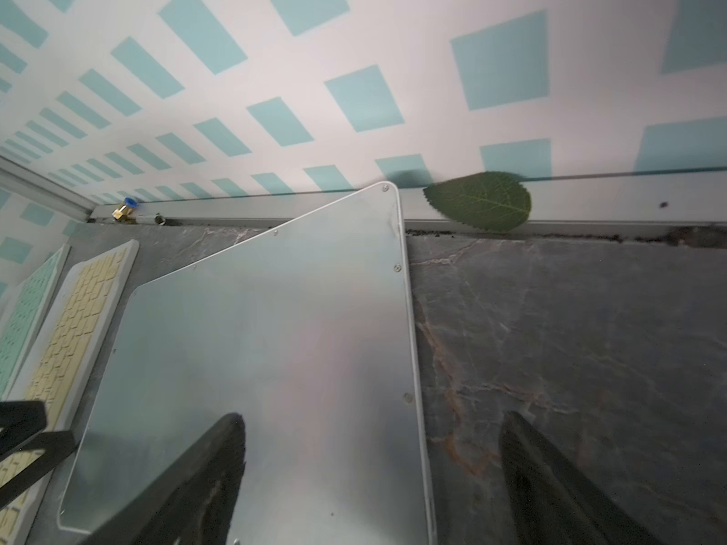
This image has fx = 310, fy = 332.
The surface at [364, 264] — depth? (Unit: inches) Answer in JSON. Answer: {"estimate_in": 6.3}
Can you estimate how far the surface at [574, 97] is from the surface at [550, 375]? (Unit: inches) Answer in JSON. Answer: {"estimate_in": 3.9}
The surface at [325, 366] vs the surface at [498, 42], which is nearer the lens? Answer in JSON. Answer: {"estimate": "surface at [498, 42]"}
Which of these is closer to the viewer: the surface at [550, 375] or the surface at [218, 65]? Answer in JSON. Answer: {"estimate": "surface at [550, 375]"}
